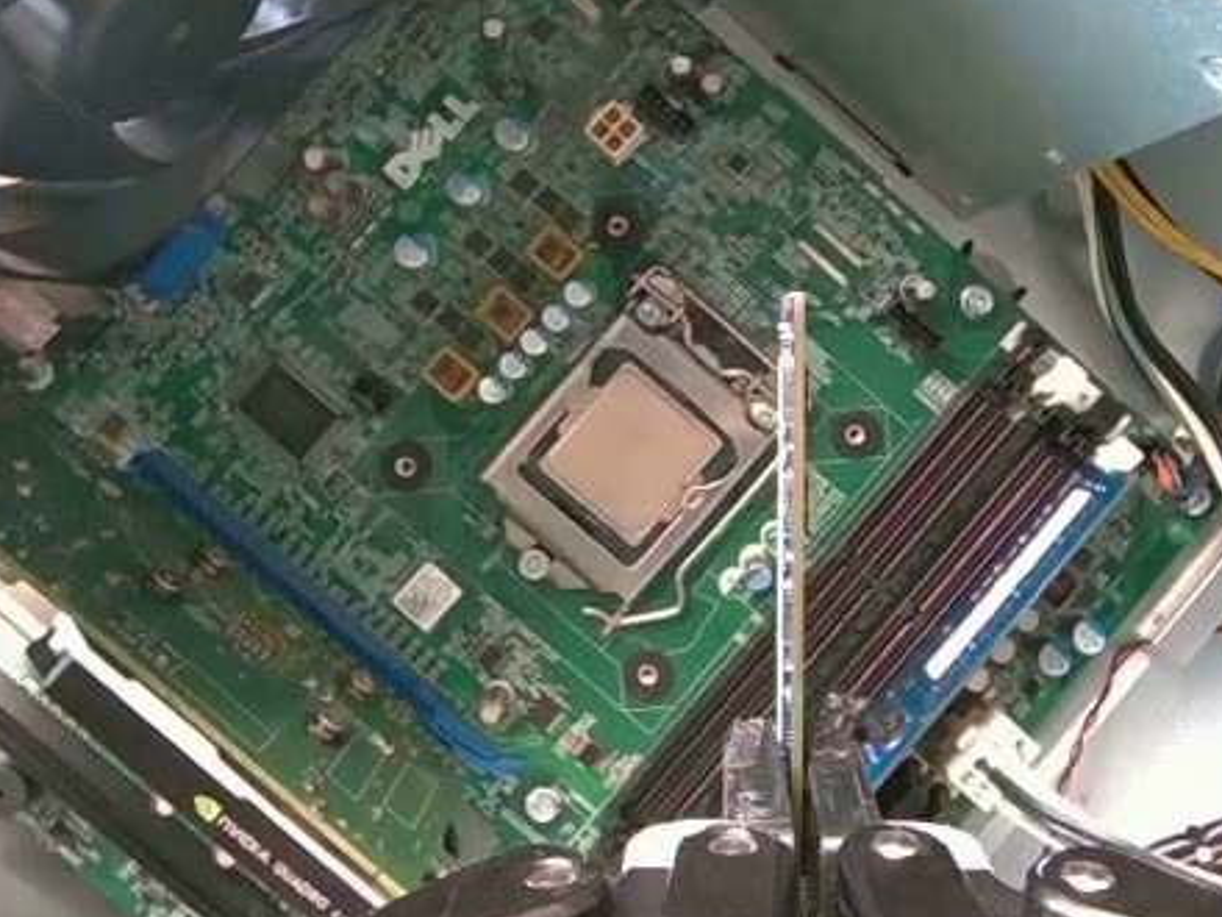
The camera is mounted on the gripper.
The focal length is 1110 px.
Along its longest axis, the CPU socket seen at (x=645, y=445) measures 7 centimetres.
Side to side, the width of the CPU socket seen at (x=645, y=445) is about 5 centimetres.
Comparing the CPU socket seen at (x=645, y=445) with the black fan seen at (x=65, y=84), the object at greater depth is the CPU socket.
